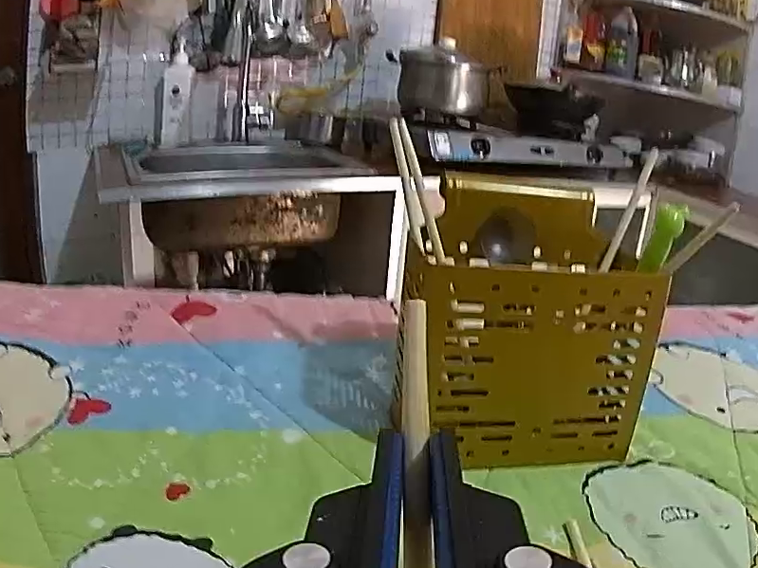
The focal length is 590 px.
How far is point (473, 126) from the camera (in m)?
1.495
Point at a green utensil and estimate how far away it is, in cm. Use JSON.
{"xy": [670, 214], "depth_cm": 31.3}
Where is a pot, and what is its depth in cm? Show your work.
Location: (438, 78)
Endpoints: (399, 76), (488, 76)
Size in pixels = 488 − 399 = 89 px
True size ≈ 22.5 cm
Distance = focal length × true size / size in pixels = 590 × 22.5 / 89 = 149.2 cm
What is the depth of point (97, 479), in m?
0.284
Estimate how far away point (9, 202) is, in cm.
127.6
